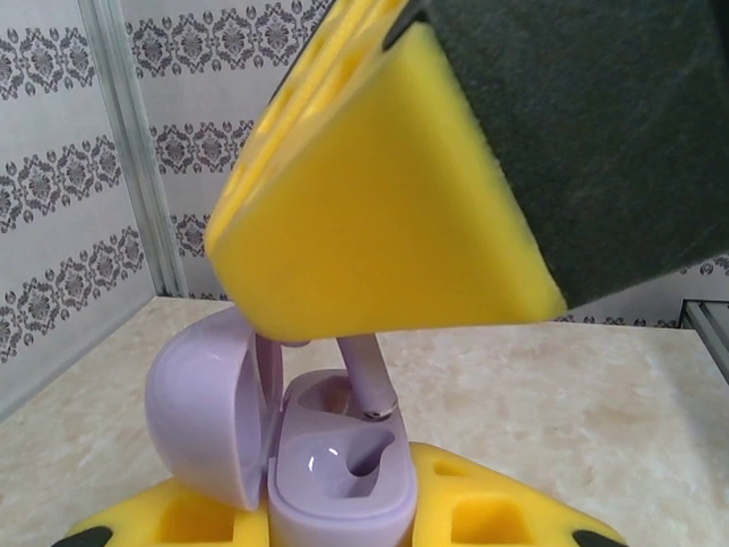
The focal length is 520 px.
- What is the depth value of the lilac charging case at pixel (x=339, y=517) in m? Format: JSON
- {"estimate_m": 0.061}
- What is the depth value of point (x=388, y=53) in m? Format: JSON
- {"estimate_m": 0.050}
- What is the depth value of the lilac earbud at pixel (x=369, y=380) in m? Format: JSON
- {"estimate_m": 0.082}
